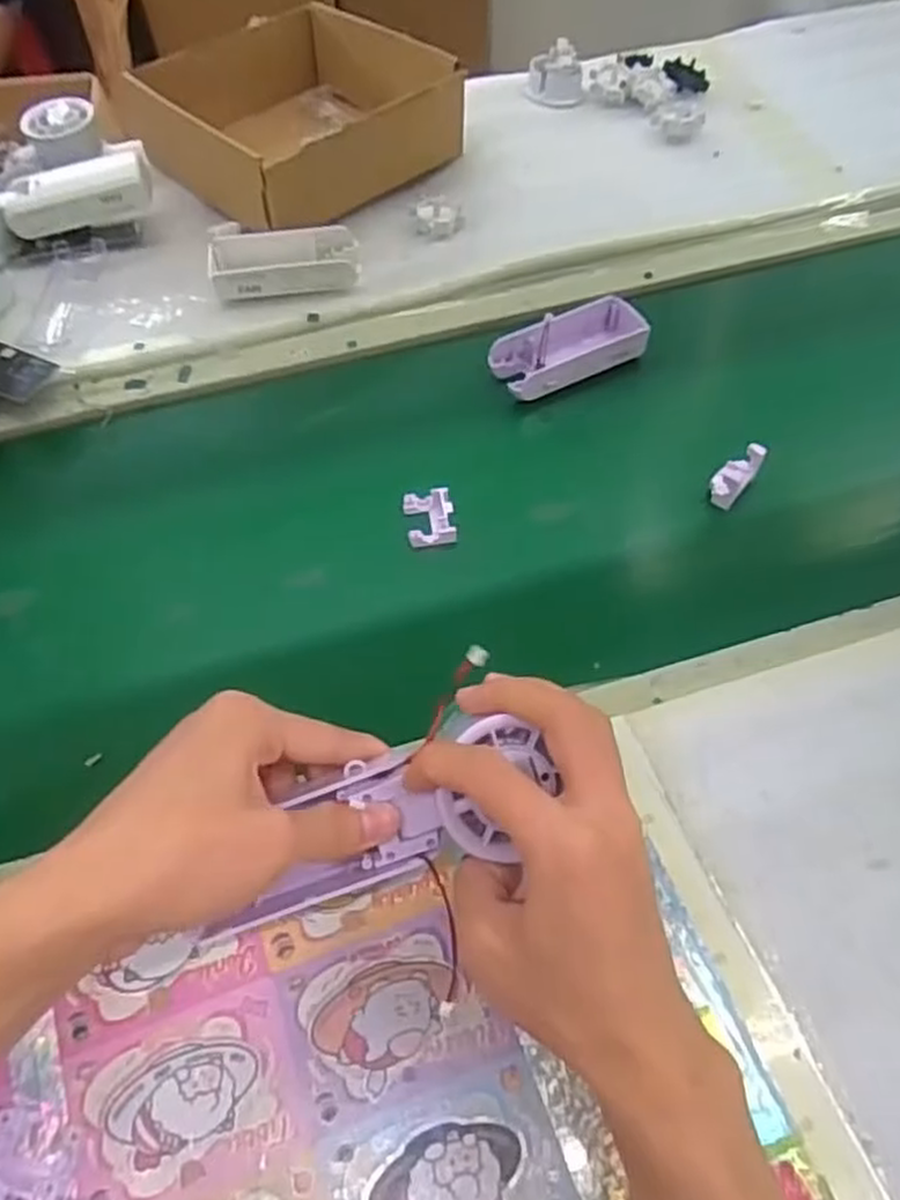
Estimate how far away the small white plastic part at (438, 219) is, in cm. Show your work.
Edges: (414, 218), (462, 218)
Physical size ≈ 3.9 cm
Size in the image = 462 − 414 = 48 px
Focal length ≈ 830 px
Distance from the camera = focal length × physical size / size in the image = 830 × 3.9 / 48 = 67.4 cm
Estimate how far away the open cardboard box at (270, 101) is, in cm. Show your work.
Edges: (161, 170), (457, 60)
Physical size ≈ 26.7 cm
Size in the image = √((457 − 161)² + (170 − 60)²) = 316 px
Distance from the camera = focal length × physical size / size in the image = 830 × 26.7 / 316 = 70.1 cm
